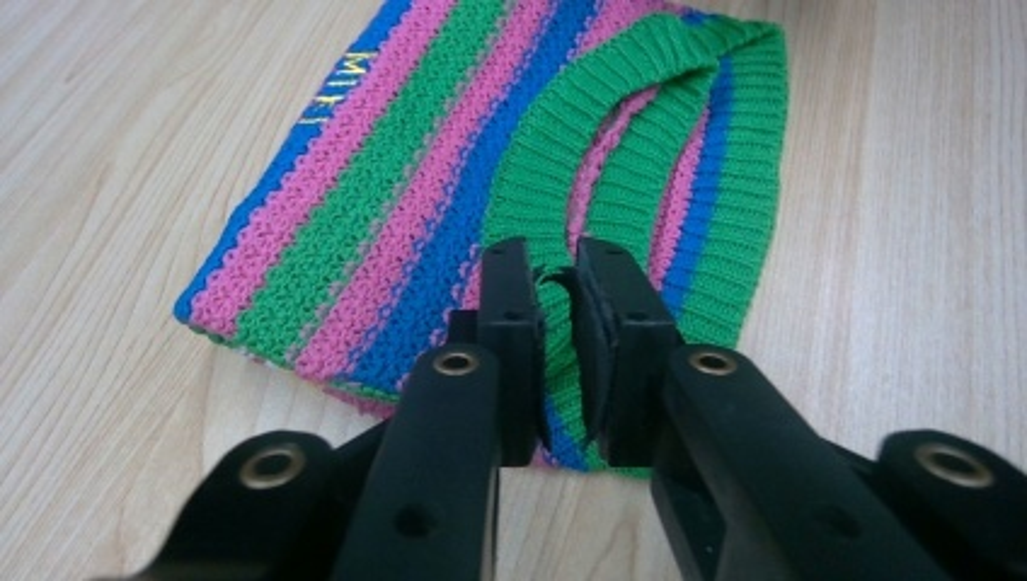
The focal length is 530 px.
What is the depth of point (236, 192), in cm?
19.6
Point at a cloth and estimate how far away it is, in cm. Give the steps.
Location: (543, 119)
Edge pixels: (238, 206), (773, 206)
Span in the image = 773 - 238 = 535 px
Physical span: about 15.8 cm
Depth = focal length * physical span / span in the image = 530 * 15.8 / 535 = 15.7 cm
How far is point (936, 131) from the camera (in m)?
0.16
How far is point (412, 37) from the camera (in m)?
0.18
